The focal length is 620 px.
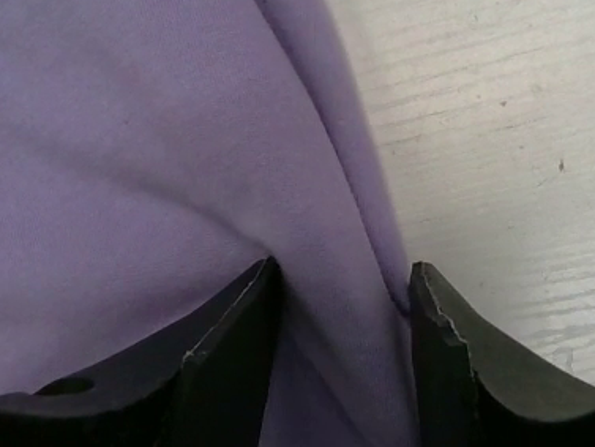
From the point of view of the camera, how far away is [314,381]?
0.152 metres

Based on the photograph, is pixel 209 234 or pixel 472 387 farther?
pixel 209 234

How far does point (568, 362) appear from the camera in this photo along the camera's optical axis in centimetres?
14.7

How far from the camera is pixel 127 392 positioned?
76 mm

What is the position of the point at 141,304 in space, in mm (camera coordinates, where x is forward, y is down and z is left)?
(159, 20, 38)

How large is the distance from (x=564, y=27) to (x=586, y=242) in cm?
5.3

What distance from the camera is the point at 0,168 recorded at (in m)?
0.164

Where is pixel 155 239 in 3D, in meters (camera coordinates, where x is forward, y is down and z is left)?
(0.156, 0.004, 0.034)

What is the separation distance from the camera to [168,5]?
0.147 metres

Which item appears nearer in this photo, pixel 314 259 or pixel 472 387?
pixel 472 387

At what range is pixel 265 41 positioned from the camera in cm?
14.3

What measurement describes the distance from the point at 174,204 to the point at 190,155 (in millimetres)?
13

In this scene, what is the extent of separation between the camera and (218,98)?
144 mm

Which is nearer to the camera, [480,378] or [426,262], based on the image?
[480,378]

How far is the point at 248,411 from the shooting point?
4.71 inches

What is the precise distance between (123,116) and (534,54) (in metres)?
0.101

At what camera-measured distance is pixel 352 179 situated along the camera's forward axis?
0.477 feet

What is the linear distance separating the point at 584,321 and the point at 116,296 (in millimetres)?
117

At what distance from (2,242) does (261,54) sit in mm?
83

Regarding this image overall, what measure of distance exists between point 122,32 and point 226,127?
34mm

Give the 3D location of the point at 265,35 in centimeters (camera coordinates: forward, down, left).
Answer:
(14.3, -4.3, 0.7)
